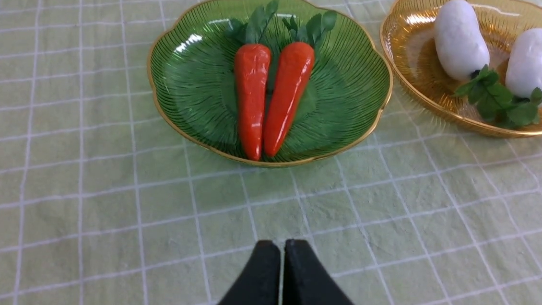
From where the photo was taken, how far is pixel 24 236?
1.170 feet

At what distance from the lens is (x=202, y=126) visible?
0.431 metres

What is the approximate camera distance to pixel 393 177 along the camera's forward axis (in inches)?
16.49

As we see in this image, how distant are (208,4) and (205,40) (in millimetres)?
38

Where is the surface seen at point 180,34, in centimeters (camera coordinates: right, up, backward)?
(-9.7, 12.7, -47.1)

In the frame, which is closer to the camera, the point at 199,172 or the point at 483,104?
the point at 199,172

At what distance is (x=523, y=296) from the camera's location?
1.180 feet

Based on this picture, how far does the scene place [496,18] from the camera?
0.568m

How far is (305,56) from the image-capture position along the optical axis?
45.4 centimetres

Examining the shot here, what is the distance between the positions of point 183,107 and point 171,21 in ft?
0.472

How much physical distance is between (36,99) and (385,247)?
0.369 meters

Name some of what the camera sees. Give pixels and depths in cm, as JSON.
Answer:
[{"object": "amber plate", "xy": [406, 43], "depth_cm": 52.7}, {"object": "green plate", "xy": [186, 86], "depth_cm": 46.1}]

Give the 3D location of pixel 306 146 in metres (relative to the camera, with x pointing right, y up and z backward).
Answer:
(0.036, 0.006, -0.431)

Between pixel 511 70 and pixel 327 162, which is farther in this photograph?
pixel 511 70

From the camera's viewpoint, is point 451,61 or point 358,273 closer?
point 358,273

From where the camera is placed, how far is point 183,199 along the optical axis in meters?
0.388

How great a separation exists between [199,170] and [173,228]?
63 millimetres

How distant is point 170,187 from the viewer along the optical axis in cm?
39.3
